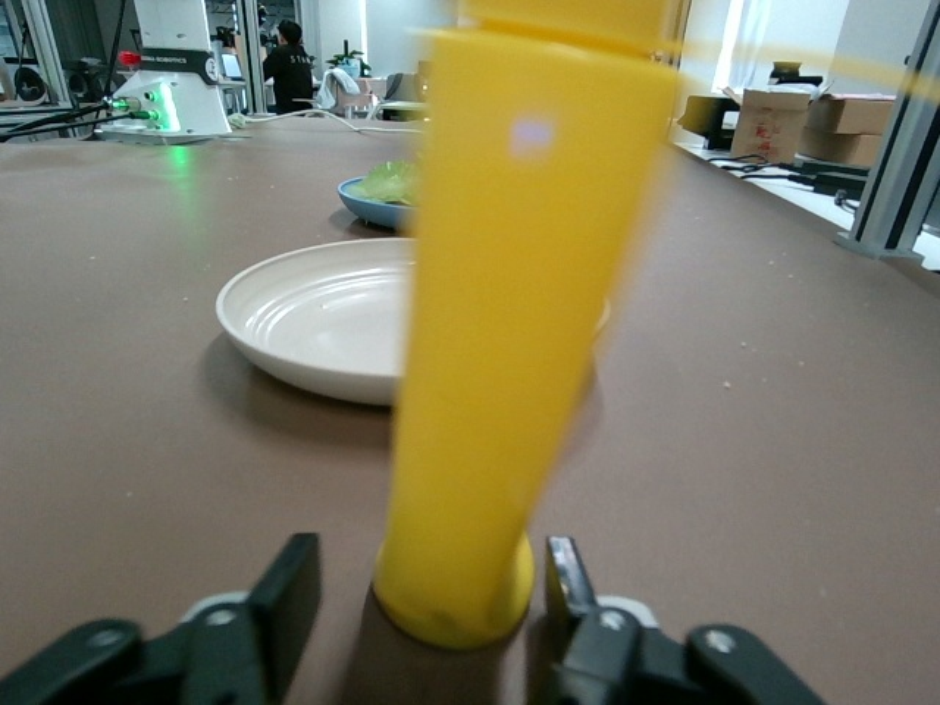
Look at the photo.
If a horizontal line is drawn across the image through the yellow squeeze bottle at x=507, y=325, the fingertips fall below it.
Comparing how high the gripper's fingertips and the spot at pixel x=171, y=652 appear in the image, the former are higher.
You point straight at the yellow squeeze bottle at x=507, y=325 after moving 1.6 cm right and 7.2 cm up.
